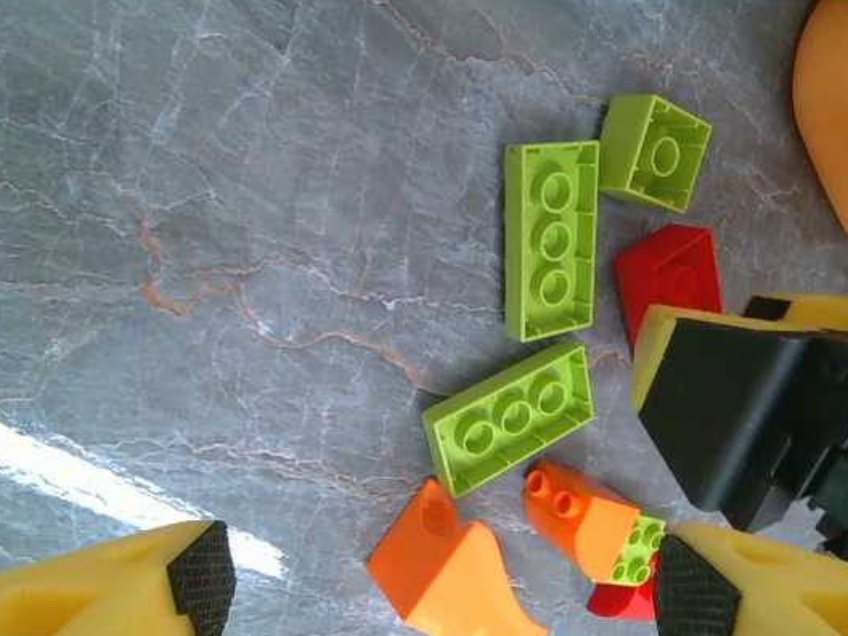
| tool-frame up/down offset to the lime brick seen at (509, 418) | down by 58 mm |
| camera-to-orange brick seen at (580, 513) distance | 224 mm |
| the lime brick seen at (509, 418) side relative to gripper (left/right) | right |
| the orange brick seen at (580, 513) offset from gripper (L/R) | right by 49 mm |
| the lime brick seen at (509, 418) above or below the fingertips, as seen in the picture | above |
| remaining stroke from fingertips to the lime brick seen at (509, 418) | 119 mm |
